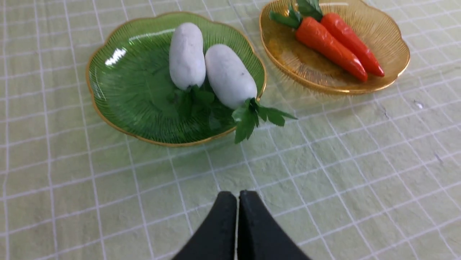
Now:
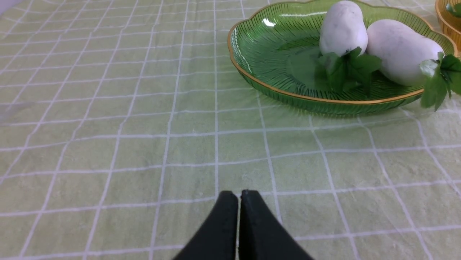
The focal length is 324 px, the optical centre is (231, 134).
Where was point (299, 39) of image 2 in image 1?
[154, 57]
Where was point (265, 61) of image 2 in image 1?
[126, 88]
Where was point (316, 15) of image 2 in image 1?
[167, 32]
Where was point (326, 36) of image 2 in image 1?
[172, 70]
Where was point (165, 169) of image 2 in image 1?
[55, 221]
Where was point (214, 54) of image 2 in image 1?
[76, 81]
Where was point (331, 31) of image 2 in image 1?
[175, 67]
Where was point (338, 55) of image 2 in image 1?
[183, 90]
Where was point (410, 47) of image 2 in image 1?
[232, 87]
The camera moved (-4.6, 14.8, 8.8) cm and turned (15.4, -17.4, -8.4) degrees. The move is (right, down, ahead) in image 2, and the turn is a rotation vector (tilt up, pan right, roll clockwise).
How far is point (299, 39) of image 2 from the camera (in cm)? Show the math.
Match in image 1: (154, 57)
Lens distortion: small
With the camera's turn undone = (154, 57) rotated by (-15.4, 17.4, 8.4) degrees = (260, 144)
Disparity in y = 144 - 39 = 105 px
Pixels from centre = 144 - 134 = 10 px
Depth = (focal length * move down - pixels from centre * move ahead) / disparity = (324 * 14.8 - 10 * 8.8) / 105 = (4795.2 - 88) / 105 = 4707.2 / 105 = 44.8 cm
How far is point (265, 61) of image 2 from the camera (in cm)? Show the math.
Match in image 1: (126, 88)
Lens distortion: small
With the camera's turn undone = (126, 88) rotated by (-15.4, 17.4, 8.4) degrees = (229, 169)
Disparity in y = 169 - 61 = 108 px
Pixels from centre = 169 - 134 = 35 px
Depth = (focal length * move down - pixels from centre * move ahead) / disparity = (324 * 14.8 - 35 * 8.8) / 108 = (4795.2 - 308) / 108 = 4487.2 / 108 = 41.5 cm
